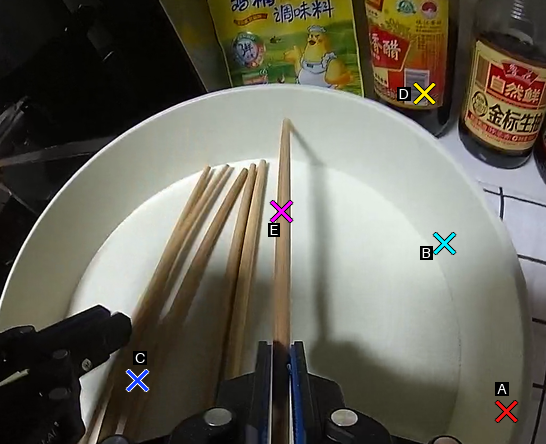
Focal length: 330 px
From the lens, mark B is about 147mm away.
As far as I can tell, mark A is 74mm from the camera.
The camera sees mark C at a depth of 161mm.
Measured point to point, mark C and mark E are 127mm apart.
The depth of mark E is 166mm.
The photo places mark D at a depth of 202mm.
